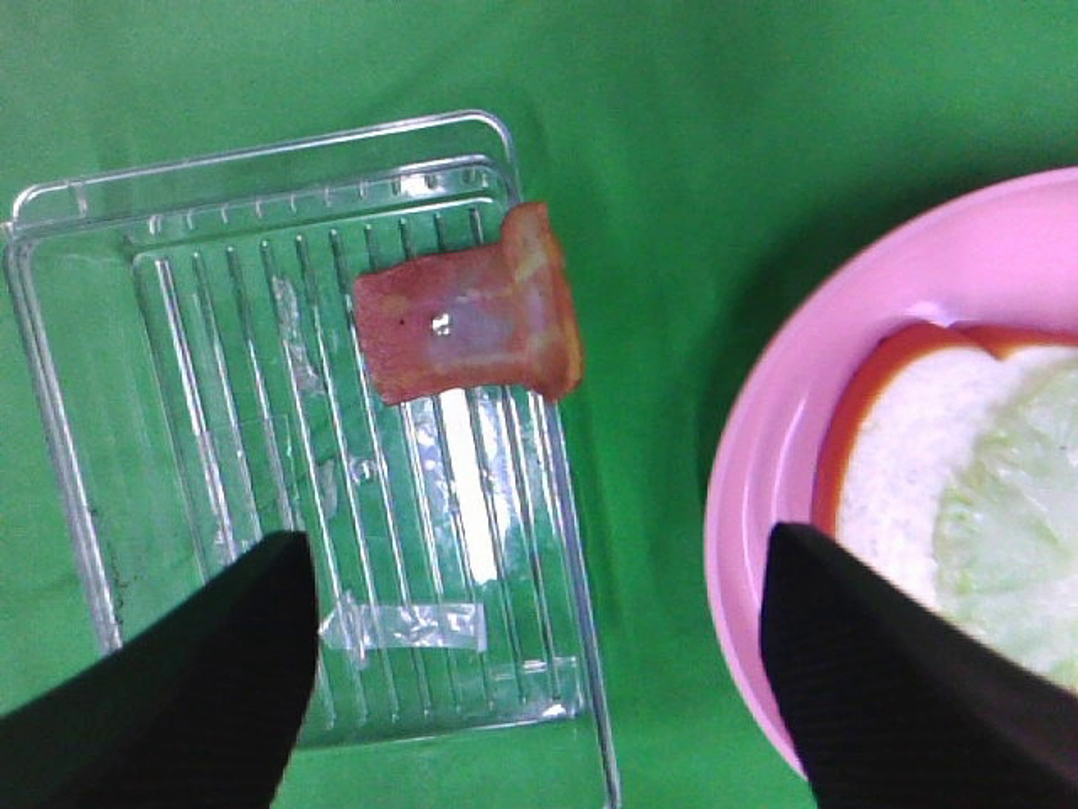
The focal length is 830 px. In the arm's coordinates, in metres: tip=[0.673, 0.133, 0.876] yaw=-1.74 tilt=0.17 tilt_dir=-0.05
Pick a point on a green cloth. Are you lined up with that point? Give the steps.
Green cloth: pixel (716, 150)
Going straight down, the gripper lands at: (536, 381)
Error right in the image ≈ 0.052 m
Error up in the image ≈ 0.072 m
Image right, in the arm's axes = (cos(yaw), sin(yaw)) = (cos(-1.74), sin(-1.74)) = (-0.168, -0.986)
Image up, in the arm's axes = (-sin(yaw), cos(yaw)) = (0.986, -0.168)
Move = error right × image right + error up × image up = 0.052 × (-0.168, -0.986) + 0.072 × (0.986, -0.168) = (0.062, -0.063) m
New position = tip + move = (0.673, 0.133) + (0.062, -0.063) = (0.735, 0.070) m
Length of the move = √(0.062² + (-0.063)²) = 0.088 m
Lined up (within 0.02 m)? 0.088 ≥ 0.02, so no
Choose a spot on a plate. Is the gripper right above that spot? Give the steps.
Plate: pixel (989, 257)
Going straight down, the gripper lands at: (536, 381)
Error right in the image ≈ 0.127 m
Error up in the image ≈ 0.043 m
Image right, in the arm's axes = (cos(yaw), sin(yaw)) = (cos(-1.74), sin(-1.74)) = (-0.168, -0.986)
Image up, in the arm's axes = (-sin(yaw), cos(yaw)) = (0.986, -0.168)
Move = error right × image right + error up × image up = 0.127 × (-0.168, -0.986) + 0.043 × (0.986, -0.168) = (0.021, -0.132) m
New position = tip + move = (0.673, 0.133) + (0.021, -0.132) = (0.694, 0.001) m
Length of the move = √(0.021² + (-0.132)²) = 0.134 m
Lined up (within 0.02 m)? 0.134 ≥ 0.02, so no
